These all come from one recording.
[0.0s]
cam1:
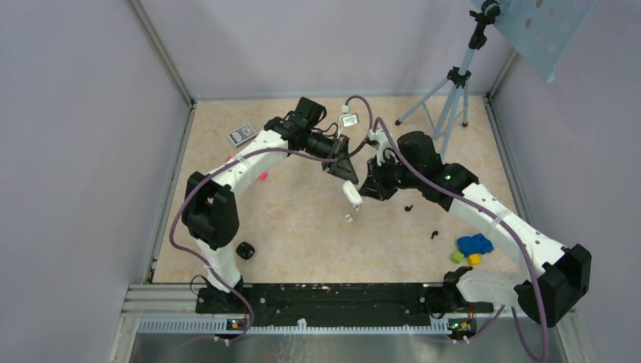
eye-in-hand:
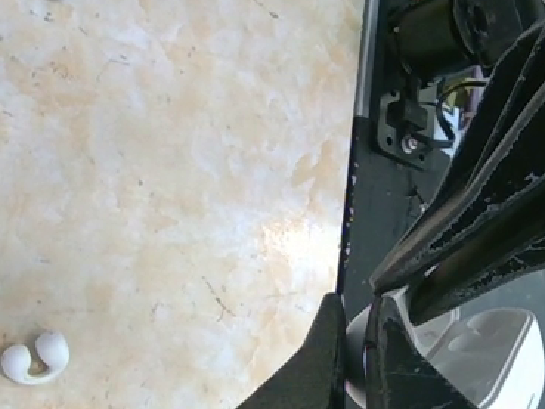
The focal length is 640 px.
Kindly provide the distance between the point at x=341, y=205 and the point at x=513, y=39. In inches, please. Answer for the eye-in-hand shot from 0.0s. 6.5
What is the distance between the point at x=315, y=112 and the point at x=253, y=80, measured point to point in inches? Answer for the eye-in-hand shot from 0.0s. 2.2
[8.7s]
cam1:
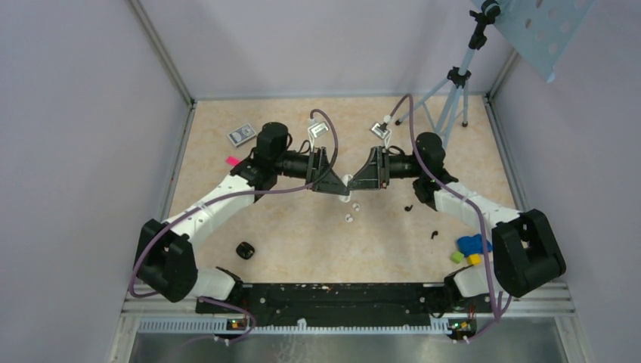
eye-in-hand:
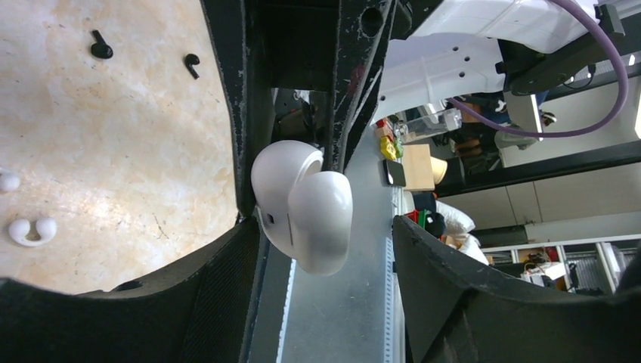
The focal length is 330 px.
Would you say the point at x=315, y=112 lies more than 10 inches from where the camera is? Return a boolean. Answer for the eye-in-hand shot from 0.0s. true
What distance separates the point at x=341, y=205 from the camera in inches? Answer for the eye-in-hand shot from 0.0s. 18.1
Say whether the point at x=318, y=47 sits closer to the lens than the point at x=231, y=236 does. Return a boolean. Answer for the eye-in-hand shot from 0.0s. false
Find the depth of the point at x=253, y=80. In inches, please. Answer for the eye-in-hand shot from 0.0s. 16.6
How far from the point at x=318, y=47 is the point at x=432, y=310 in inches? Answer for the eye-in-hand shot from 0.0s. 13.3
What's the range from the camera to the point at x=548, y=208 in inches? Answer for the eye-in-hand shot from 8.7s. 157.7
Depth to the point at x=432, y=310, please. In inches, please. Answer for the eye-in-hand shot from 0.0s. 6.2
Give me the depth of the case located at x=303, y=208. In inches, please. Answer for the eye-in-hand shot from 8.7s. 4.5
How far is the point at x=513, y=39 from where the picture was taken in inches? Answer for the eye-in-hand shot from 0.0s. 16.4
